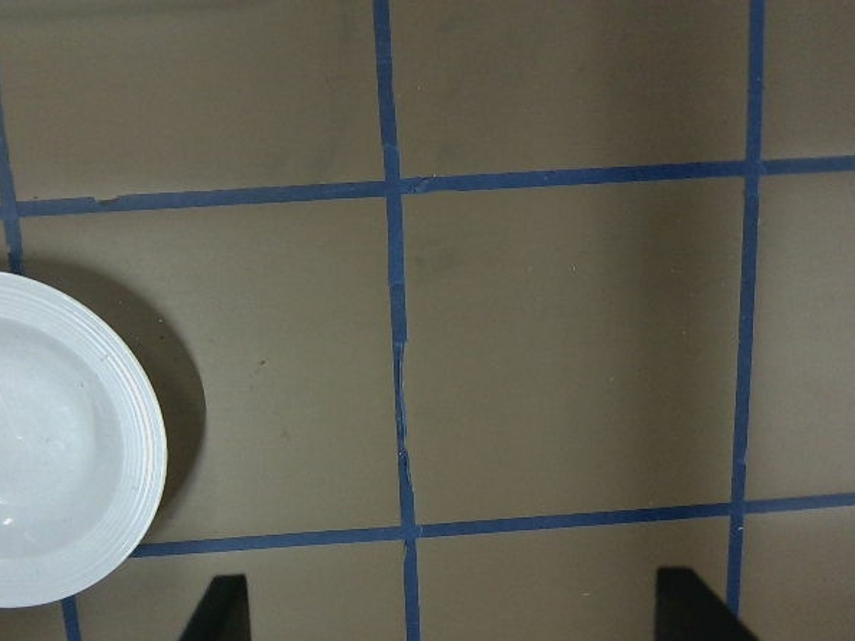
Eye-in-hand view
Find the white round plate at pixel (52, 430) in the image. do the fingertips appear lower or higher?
Lower
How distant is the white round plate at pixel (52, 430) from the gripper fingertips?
About 37.4 cm
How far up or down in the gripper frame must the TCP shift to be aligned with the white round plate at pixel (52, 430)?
Down 3.1 cm
